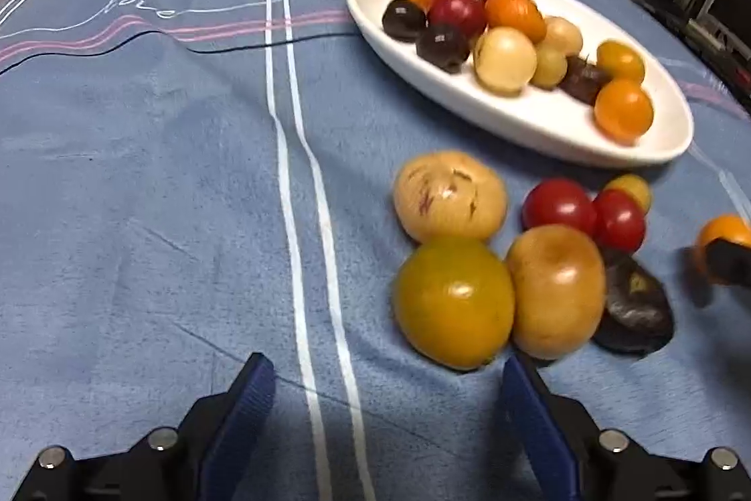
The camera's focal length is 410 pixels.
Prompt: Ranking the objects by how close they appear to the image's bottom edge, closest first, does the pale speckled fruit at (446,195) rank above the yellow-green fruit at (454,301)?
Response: no

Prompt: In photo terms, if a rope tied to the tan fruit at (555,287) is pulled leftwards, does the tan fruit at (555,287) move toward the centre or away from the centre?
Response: toward the centre

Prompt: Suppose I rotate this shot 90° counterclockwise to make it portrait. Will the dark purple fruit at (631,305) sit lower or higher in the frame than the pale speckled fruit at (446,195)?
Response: higher

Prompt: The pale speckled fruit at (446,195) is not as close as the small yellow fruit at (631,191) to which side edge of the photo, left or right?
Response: right

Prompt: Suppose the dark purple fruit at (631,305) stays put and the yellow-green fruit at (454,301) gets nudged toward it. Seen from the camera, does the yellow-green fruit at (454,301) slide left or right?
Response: right

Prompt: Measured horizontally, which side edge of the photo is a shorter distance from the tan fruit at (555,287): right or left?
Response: right

